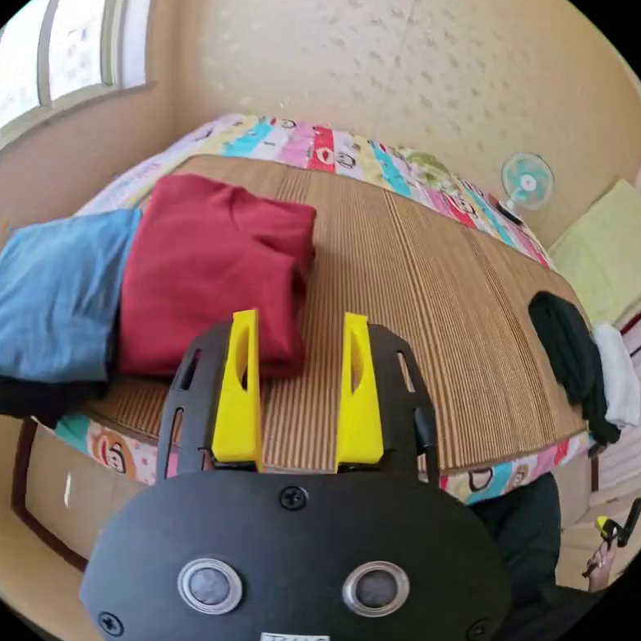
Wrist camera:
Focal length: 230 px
Relative to the camera, pixel [281, 434] sits at a depth of 274 millimeters.
Of the woven mat near [431, 277] and pixel [486, 174], the one farther from the camera is pixel [486, 174].
The vector from pixel [451, 313] to the woven mat near [431, 277] has a length of 106 millimeters.
Pixel [357, 140] and pixel [486, 174] sit about 989 millimeters from each other.
Looking through the camera, pixel [197, 149] is about 653 millimeters away.
